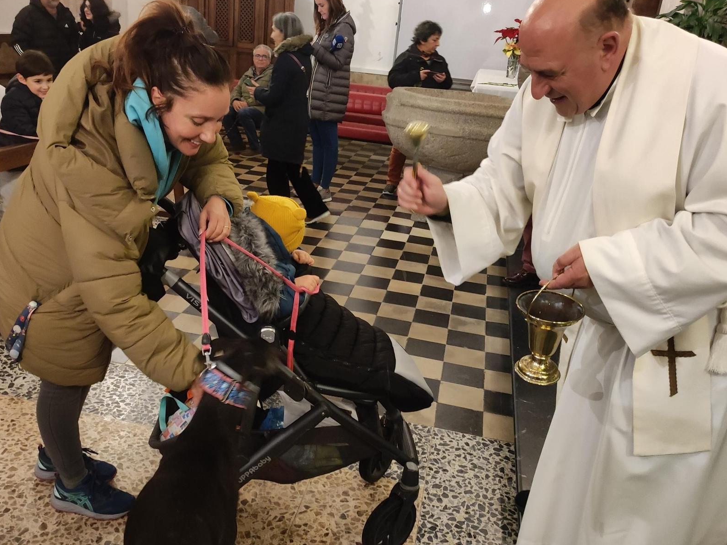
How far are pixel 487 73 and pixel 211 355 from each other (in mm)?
6461

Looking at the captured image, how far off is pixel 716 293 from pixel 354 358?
3.15 feet

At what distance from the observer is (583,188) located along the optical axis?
66.7 inches

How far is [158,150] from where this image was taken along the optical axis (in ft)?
5.05

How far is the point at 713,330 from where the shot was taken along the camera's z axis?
5.23ft

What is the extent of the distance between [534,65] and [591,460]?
3.62ft

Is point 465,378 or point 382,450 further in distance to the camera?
point 465,378

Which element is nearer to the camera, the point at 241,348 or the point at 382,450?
the point at 241,348

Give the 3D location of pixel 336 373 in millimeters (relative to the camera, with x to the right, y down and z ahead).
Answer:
(-85, 308, 1871)

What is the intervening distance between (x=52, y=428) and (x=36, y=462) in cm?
56

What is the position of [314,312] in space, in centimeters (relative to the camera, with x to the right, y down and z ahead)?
(-15, 12, 188)

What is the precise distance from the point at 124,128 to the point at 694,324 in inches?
58.4

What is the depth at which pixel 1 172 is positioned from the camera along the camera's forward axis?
124 inches

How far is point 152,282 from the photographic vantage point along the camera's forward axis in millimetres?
1761

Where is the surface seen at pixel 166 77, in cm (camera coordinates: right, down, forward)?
(-48, -47, 146)

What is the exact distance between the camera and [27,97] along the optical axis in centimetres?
365

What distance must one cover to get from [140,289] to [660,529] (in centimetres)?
151

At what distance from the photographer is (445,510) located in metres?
2.34

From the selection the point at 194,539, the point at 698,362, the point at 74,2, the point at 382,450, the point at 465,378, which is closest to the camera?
the point at 194,539

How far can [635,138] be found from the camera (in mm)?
1513

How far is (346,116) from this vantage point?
9.47 metres

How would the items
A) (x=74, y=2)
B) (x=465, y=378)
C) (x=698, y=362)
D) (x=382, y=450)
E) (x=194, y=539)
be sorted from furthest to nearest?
1. (x=74, y=2)
2. (x=465, y=378)
3. (x=382, y=450)
4. (x=698, y=362)
5. (x=194, y=539)
